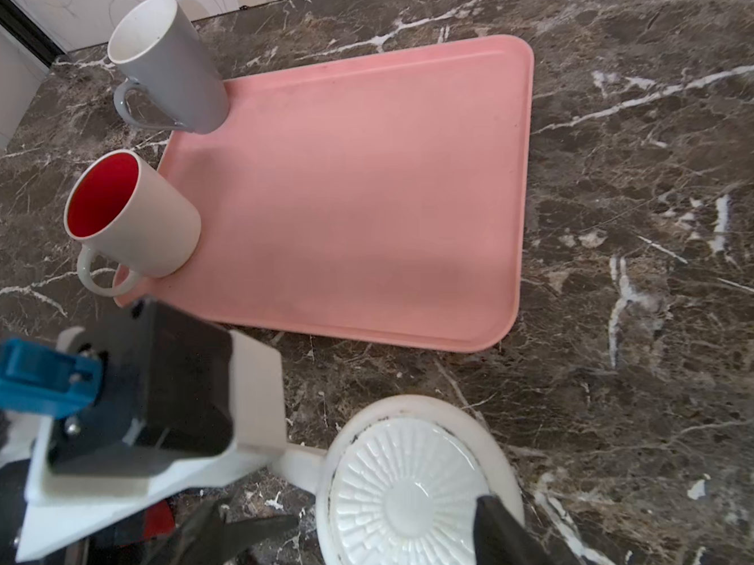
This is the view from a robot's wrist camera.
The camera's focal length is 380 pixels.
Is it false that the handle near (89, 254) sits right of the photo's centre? Yes
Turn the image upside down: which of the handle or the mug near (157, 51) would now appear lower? The mug
